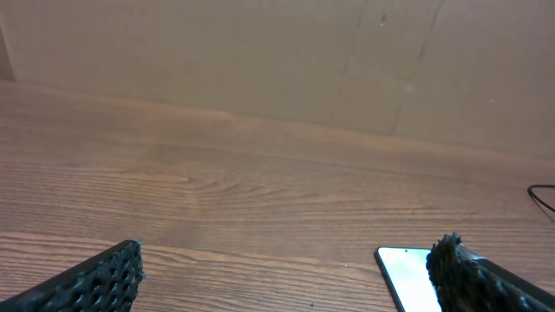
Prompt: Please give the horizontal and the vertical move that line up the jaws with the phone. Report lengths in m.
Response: Right 0.139 m, down 0.171 m.

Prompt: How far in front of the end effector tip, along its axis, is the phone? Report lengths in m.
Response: Approx. 0.159 m.

